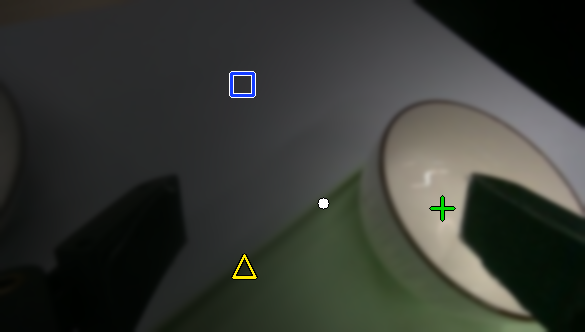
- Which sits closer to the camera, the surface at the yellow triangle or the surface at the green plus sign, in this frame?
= surface at the yellow triangle
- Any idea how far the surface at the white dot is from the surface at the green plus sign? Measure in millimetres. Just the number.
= 88
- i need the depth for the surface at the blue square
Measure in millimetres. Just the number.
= 222
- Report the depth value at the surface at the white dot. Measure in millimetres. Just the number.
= 178
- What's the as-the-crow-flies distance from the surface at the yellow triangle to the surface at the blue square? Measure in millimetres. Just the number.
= 133
